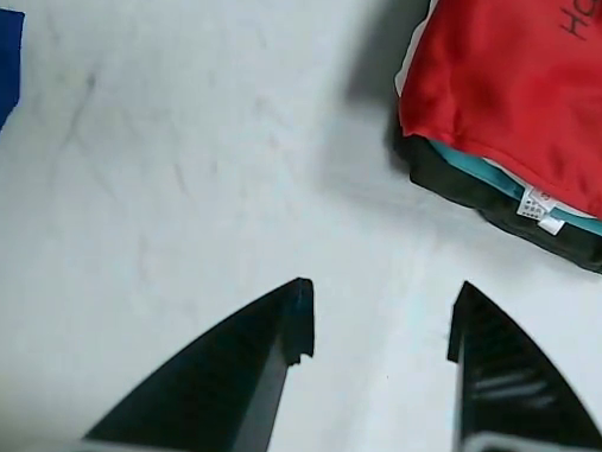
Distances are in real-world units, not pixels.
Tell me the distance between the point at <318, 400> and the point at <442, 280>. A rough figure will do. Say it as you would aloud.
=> Nine centimetres
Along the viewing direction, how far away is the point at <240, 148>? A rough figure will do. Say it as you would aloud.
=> Twenty-nine centimetres
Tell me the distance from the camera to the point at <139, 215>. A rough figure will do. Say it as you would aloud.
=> Twenty-eight centimetres
